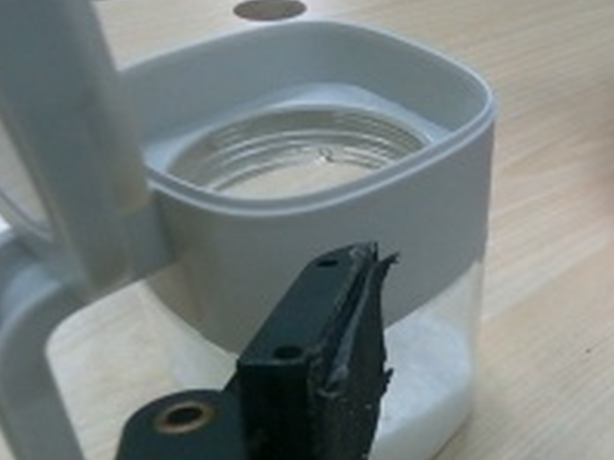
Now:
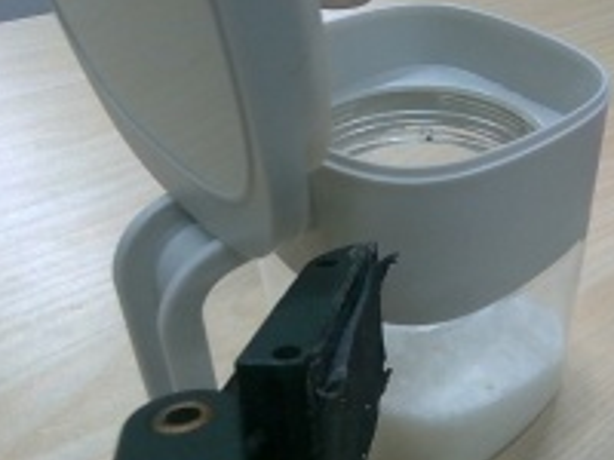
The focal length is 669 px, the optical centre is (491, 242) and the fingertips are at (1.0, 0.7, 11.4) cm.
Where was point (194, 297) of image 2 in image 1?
[31, 342]
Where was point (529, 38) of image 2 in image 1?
[421, 56]
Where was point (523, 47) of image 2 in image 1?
[415, 63]
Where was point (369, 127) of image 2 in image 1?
[262, 148]
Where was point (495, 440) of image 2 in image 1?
out of view
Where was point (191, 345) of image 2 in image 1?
[30, 393]
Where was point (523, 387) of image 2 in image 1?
[428, 414]
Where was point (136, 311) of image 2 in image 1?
out of view
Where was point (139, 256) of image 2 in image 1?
out of view
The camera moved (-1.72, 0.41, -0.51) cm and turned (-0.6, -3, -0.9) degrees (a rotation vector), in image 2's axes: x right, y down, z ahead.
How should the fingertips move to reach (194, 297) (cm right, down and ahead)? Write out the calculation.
In image 1: (31, 342)
Lens distortion: small
Corrected for the turn = (31, 342) rotated by (0.6, 3, 0.9) degrees = (80, 325)
Parallax in x = 80 - 194 = -114 px
Pixels from centre = 80 - 491 = -411 px
Depth = (focal length · move right - pixels from centre · move ahead) / parallax = (669 · (-1.72) - (-411) · (-0.51)) / (-114) = (-1150.68 - 209.61) / (-114) = -1360.29 / (-114) = 11.9 cm
Right of the camera = (x - centre x) · depth / focal length = (194 - 491) · 11.9 / 669 = -5.3 cm
Down from the camera = (y - centre y) · depth / focal length = (297 - 242) · 11.9 / 669 = 1.0 cm
Offset = (right, down, depth) - fingertips = (-5.3, 1.0, 11.9) - (1.0, 0.7, 11.4) = (-6.3, 0.3, 0.5) cm
If I closed now, would that point be between the fingertips? no
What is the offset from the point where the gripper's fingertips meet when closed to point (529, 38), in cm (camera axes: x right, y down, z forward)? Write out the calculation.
In image 1: (421, 56)
Lens distortion: small
Corrected for the turn = (421, 56) rotated by (0.6, 3, 0.9) degrees = (459, 48)
Parallax in x = 459 - 529 = -70 px
Pixels from centre = 459 - 491 = -32 px
Depth = (focal length · move right - pixels from centre · move ahead) / parallax = (669 · (-1.72) - (-32) · (-0.51)) / (-70) = (-1150.68 - 16.32) / (-70) = -1167 / (-70) = 16.7 cm
Right of the camera = (x - centre x) · depth / focal length = (529 - 491) · 16.7 / 669 = 0.9 cm
Down from the camera = (y - centre y) · depth / focal length = (38 - 242) · 16.7 / 669 = -5.1 cm
Offset = (right, down, depth) - fingertips = (0.9, -5.1, 16.7) - (1.0, 0.7, 11.4) = (-0.1, -5.8, 5.3) cm
If I closed now, would that point be between the fingertips? no
